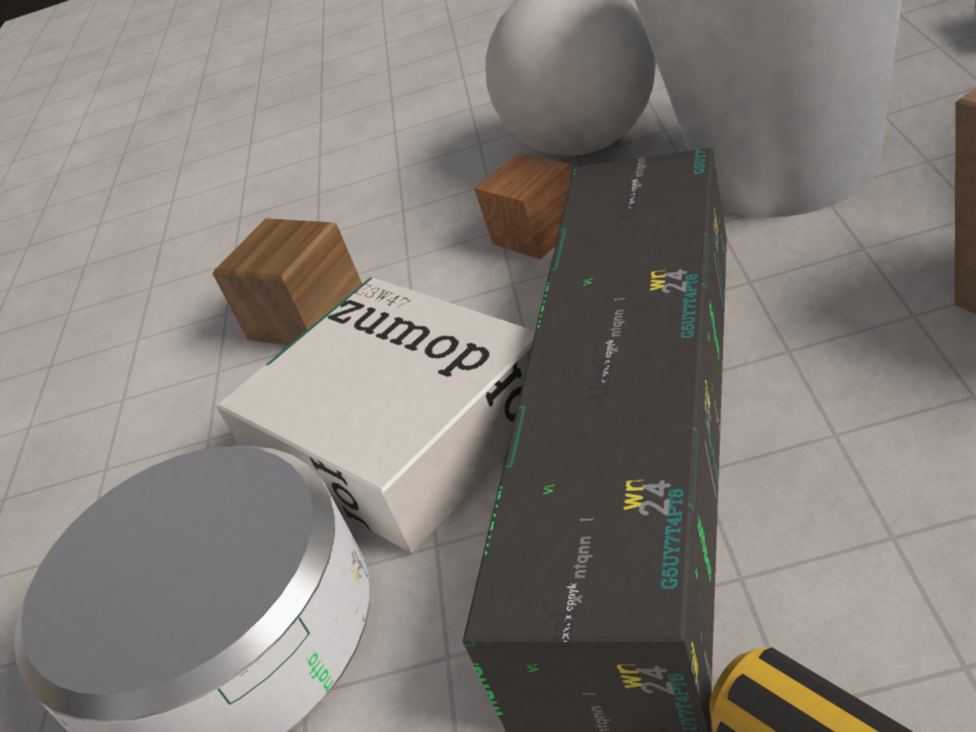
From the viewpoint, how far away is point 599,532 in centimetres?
23.0

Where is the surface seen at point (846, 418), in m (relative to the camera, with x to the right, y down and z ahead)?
(0.097, 0.014, 0.286)

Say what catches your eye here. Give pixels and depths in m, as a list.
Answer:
- cube (525, 203): 0.368 m

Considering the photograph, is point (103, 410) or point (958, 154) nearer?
point (958, 154)

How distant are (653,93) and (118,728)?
332 millimetres

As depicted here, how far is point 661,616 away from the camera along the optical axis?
0.210 meters

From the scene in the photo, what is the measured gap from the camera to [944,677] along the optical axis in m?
0.224

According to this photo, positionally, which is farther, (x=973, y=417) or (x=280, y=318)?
(x=280, y=318)

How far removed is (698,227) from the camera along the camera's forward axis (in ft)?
1.005

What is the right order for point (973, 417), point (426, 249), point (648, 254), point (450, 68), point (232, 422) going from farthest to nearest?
point (450, 68), point (426, 249), point (232, 422), point (648, 254), point (973, 417)

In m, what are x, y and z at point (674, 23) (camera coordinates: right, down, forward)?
(0.057, -0.104, 0.323)

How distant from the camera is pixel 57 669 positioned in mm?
246

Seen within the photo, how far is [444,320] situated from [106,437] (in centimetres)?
13.6

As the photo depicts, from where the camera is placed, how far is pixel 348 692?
26.2cm

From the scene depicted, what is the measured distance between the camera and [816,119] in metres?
0.332

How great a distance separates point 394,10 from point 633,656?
1.617ft

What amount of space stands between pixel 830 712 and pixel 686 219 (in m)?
0.155

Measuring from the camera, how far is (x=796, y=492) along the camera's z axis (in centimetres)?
27.1
